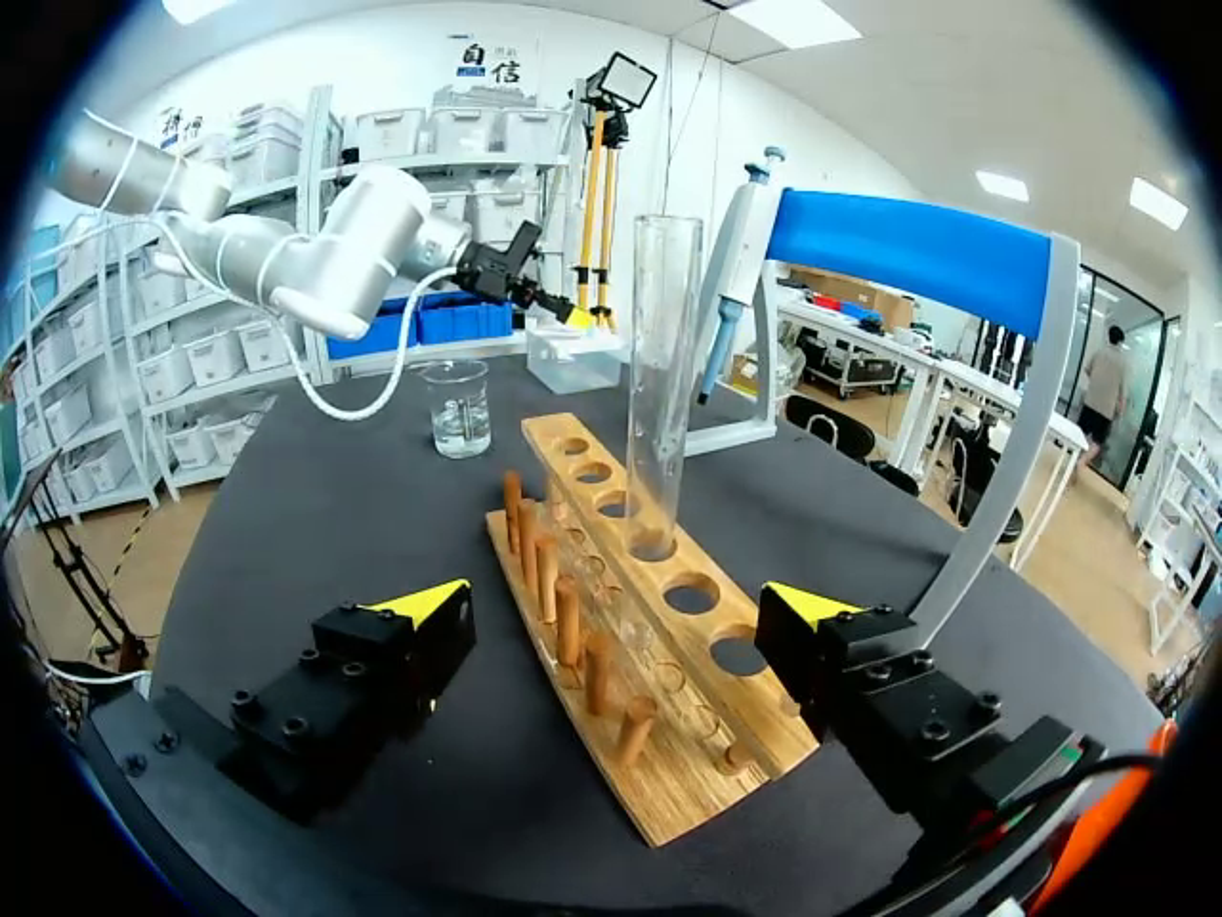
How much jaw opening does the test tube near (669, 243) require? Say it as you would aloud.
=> Two centimetres
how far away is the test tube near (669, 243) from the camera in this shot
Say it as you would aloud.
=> Ten centimetres
